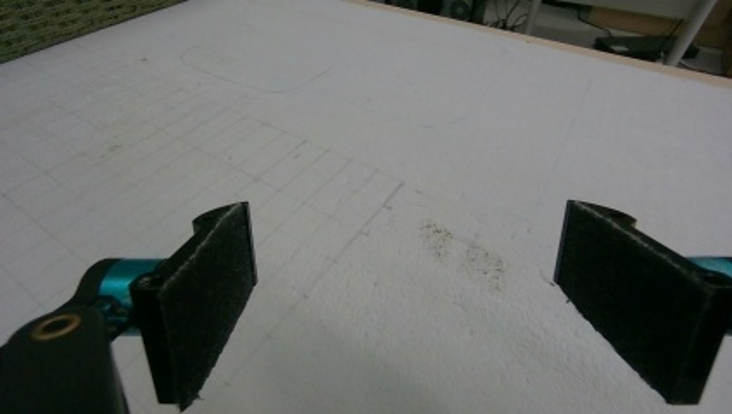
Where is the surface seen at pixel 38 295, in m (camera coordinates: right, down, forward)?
(-0.154, 0.042, 0.175)

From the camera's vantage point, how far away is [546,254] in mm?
193

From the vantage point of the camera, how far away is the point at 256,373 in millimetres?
151

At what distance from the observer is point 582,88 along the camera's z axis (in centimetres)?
31.6

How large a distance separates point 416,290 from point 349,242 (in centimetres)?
4.4

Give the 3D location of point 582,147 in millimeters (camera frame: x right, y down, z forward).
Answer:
(150, -41, 258)

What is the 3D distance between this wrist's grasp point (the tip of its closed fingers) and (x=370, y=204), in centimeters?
10.6

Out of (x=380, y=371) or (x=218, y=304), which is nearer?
(x=218, y=304)

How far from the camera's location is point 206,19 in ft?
1.409

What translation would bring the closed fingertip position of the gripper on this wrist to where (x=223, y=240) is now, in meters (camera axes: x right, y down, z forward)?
(-0.040, 0.001, -0.029)

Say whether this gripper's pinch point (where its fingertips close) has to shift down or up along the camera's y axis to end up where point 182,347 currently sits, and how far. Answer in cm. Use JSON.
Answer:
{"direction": "down", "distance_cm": 1.8}

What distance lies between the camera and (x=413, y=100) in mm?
300

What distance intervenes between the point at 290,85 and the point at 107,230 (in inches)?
7.09

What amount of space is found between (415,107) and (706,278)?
0.816 feet

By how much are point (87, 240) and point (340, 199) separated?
137 millimetres

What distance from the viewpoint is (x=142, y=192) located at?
0.736 ft

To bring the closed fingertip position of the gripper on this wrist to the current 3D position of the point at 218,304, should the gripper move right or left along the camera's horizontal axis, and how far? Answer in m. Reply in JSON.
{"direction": "left", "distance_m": 0.040}

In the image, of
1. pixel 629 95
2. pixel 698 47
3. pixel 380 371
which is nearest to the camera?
pixel 380 371

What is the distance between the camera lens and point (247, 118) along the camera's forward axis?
0.926 feet

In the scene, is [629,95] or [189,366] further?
[629,95]

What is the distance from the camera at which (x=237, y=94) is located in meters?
0.307

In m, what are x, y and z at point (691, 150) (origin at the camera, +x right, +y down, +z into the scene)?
(0.223, -0.038, 0.255)

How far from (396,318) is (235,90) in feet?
0.783

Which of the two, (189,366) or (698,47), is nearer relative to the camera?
(189,366)

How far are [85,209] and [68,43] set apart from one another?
10.82 inches

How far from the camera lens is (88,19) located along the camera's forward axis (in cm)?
39.3

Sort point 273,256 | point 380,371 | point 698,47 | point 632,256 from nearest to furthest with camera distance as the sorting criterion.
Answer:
point 632,256 → point 380,371 → point 273,256 → point 698,47
